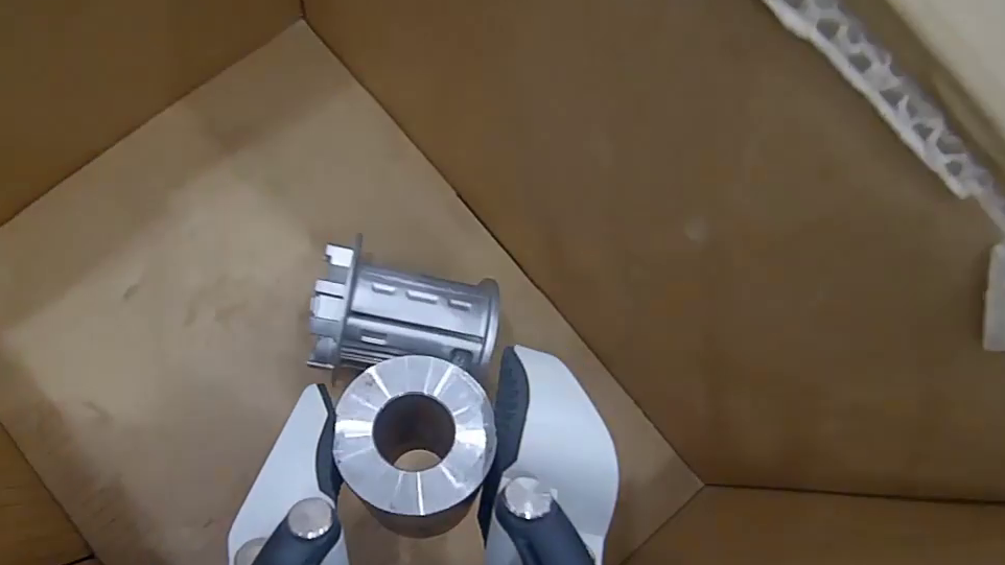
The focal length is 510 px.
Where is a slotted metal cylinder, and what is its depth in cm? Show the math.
Position in the image: (406, 321)
Endpoints: (310, 301), (499, 313)
Size in the image = sqrt((499 - 310)^2 + (313 - 301)^2) = 189 px
Real size: about 6.5 cm
Depth = focal length * real size / size in the image = 510 * 6.5 / 189 = 17.5 cm
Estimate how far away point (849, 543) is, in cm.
13.5
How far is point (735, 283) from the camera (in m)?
0.13
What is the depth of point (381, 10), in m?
0.18
